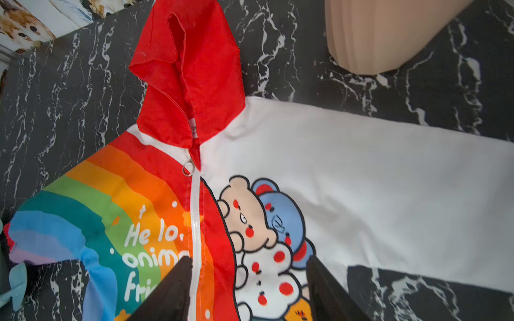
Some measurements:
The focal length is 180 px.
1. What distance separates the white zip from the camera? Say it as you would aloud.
Twenty-six centimetres
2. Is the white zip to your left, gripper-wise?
Yes
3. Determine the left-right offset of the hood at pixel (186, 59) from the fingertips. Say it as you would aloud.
Left by nine centimetres
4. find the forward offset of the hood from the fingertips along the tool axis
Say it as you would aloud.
Twenty-three centimetres
